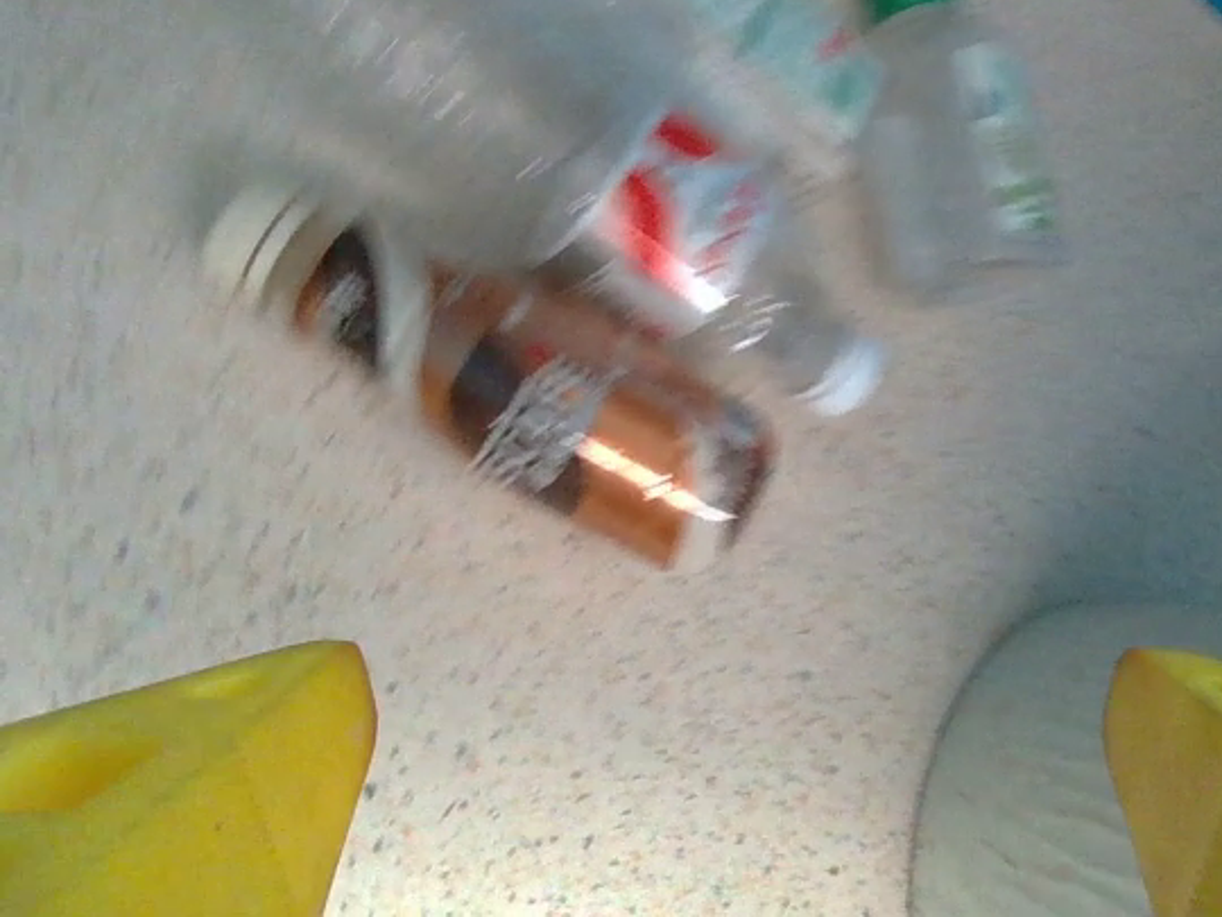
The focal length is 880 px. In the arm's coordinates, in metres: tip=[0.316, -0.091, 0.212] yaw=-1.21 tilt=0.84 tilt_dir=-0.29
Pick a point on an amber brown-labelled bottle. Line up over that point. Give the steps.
Amber brown-labelled bottle: at (566, 408)
Where the gripper would land: (366, 580)
Offset right in the picture: about 0.037 m
Offset up in the picture: about 0.048 m
Picture right, in the arm's axes = (cos(yaw), sin(yaw)) = (cos(-1.21), sin(-1.21)) = (0.353, -0.936)
Picture up, in the arm's axes = (-sin(yaw), cos(yaw)) = (0.936, 0.353)
Move = offset right * picture right + offset up * picture up = 0.037 * (0.353, -0.936) + 0.048 * (0.936, 0.353) = (0.058, -0.018) m
Target = tip + move = (0.316, -0.091) + (0.058, -0.018) = (0.374, -0.109) m
Length of the move = sqrt(0.058^2 + (-0.018)^2) = 0.061 m
Lined up already (within 0.02 m)? 0.061 >= 0.02, so no
